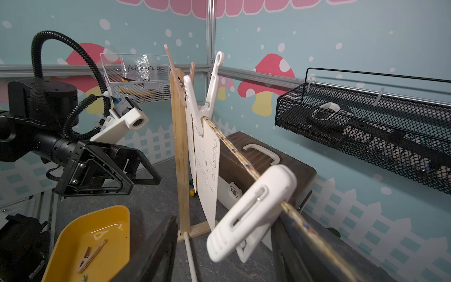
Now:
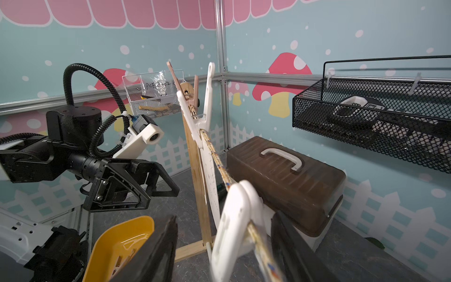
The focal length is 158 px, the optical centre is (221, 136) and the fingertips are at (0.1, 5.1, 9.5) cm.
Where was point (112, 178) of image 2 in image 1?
[91, 161]
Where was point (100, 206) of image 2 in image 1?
[75, 190]
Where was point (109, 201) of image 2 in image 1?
[86, 185]
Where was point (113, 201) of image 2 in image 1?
[90, 186]
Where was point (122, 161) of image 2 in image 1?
[100, 145]
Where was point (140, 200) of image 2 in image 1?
[122, 185]
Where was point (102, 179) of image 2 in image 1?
[79, 162]
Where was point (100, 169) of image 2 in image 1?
[76, 152]
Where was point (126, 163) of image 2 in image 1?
[105, 147]
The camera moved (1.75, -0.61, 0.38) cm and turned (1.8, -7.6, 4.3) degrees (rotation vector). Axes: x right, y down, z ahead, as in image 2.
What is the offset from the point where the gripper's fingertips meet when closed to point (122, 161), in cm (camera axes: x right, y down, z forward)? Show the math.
Same point in image 1: (100, 145)
Lens distortion: small
Without the rotation = (100, 145) rotated by (-1.8, 7.6, -4.3) degrees = (131, 157)
Shift in x = 131 - 122 = 9 px, too small to triangulate
Estimated depth: about 28.4 cm
Right of the camera: about -17.9 cm
Down from the camera: about 4.2 cm
From the fingertips = (right, down, depth) - fingertips = (-17.9, 4.2, 28.4) - (0.1, 5.1, 9.5) = (-18.0, -0.9, 18.9) cm
Would the fingertips close on that exact spot? no
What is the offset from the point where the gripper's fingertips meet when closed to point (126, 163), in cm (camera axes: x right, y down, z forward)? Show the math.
Same point in image 1: (105, 147)
Lens distortion: small
Without the rotation = (105, 147) rotated by (-1.8, 7.6, -4.3) degrees = (135, 158)
Shift in x = 135 - 126 = 9 px, too small to triangulate
Estimated depth: about 28.3 cm
Right of the camera: about -17.1 cm
Down from the camera: about 4.5 cm
From the fingertips = (right, down, depth) - fingertips = (-17.1, 4.5, 28.3) - (0.1, 5.1, 9.5) = (-17.2, -0.6, 18.8) cm
Would the fingertips close on that exact spot? no
